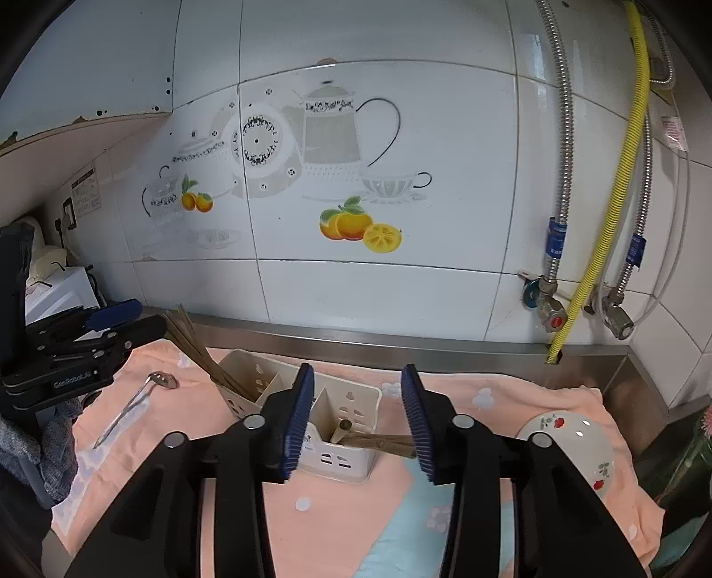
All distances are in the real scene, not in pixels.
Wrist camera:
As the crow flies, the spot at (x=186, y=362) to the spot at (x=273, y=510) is 35 cm.
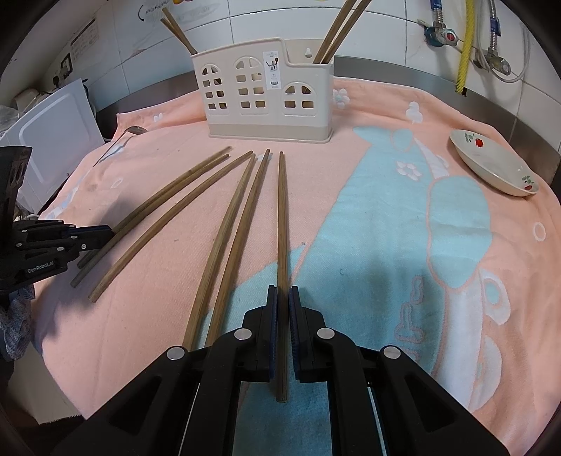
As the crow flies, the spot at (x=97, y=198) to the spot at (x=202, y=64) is 25 cm.
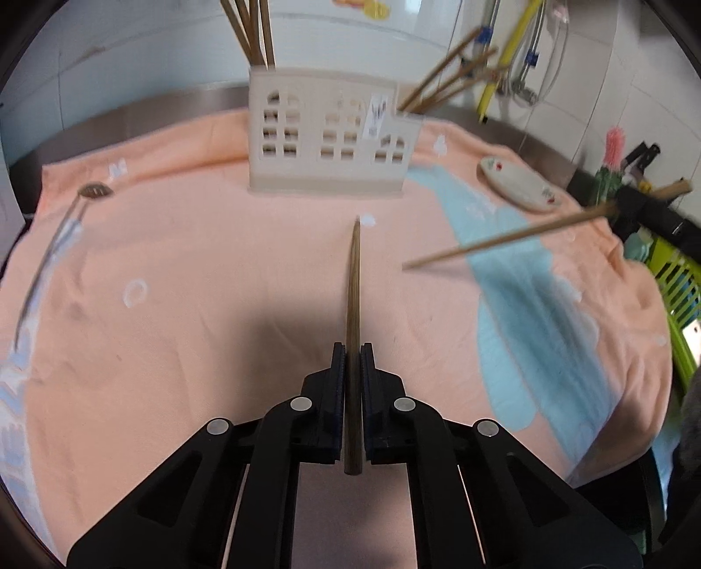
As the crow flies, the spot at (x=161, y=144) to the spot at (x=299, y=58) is 23 cm.
